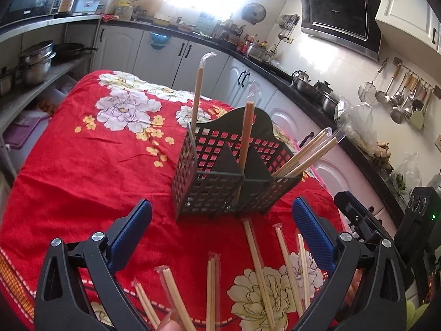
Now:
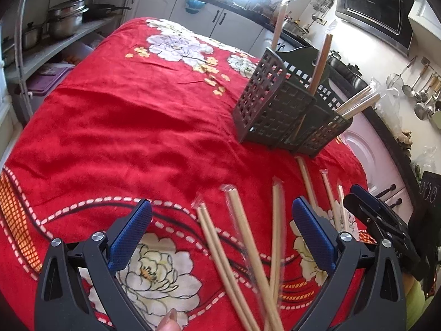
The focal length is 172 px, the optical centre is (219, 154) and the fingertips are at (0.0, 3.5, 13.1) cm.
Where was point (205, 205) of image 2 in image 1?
[141, 285]
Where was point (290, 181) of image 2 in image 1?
[229, 251]
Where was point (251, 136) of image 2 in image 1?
[186, 214]
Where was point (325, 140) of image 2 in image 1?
[274, 198]
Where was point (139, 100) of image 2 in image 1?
[82, 191]
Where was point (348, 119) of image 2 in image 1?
[297, 175]
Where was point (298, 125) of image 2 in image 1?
[235, 196]
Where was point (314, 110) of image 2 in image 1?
[247, 182]
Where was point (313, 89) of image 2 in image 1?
[242, 163]
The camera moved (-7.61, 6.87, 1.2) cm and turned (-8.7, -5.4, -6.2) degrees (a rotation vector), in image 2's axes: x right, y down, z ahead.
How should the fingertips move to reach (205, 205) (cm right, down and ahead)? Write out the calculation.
In image 1: (141, 285)
Lens distortion: too large to triangulate
Depth by eye ≈ 15.7 cm
Right of the camera = (x - centre x) · depth / focal length = (205 - 219) · 15.7 / 172 = -1.3 cm
Down from the camera = (y - centre y) · depth / focal length = (205 - 154) · 15.7 / 172 = 4.7 cm
From the fingertips = (right, down, depth) - fingertips = (-1.3, 4.7, 15.7) - (0.0, 3.5, 13.1) = (-1.3, 1.2, 2.6) cm
Between the fingers? no
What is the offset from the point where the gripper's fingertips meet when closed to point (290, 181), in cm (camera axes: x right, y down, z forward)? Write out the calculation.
In image 1: (229, 251)
Lens distortion: too large to triangulate
Depth by eye ≈ 22.5 cm
Right of the camera ≈ 9.9 cm
Down from the camera ≈ 3.8 cm
From the fingertips = (right, down, depth) - fingertips = (9.9, 3.8, 22.5) - (0.0, 3.5, 13.1) = (9.9, 0.3, 9.4) cm
Between the fingers? no
